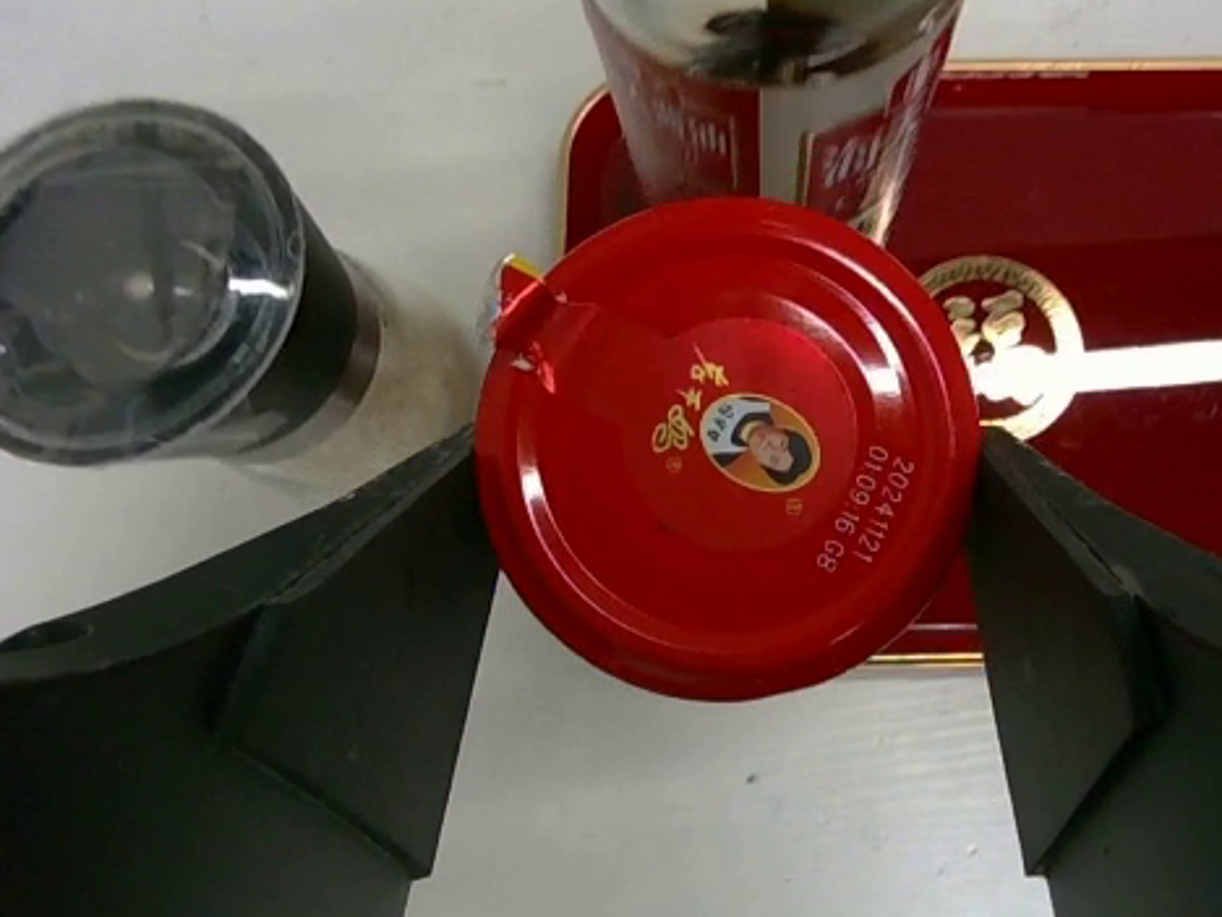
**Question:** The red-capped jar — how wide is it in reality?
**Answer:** ~65 millimeters

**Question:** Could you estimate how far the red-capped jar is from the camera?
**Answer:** ~130 millimeters

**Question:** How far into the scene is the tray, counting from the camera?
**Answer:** ~300 millimeters

